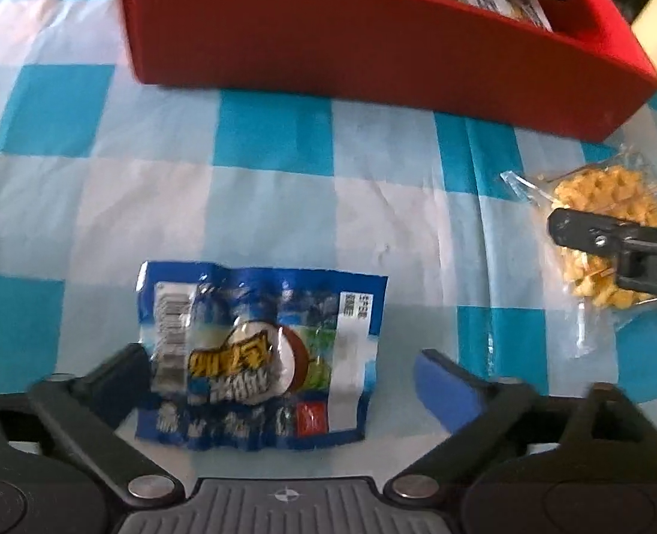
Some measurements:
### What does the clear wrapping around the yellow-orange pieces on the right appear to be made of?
The wrapping appears to be made of transparent plastic.

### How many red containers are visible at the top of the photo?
There is one red container visible at the top of the photo.

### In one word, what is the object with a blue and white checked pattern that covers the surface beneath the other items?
Tablecloth

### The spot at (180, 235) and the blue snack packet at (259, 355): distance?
around 6.3 centimeters

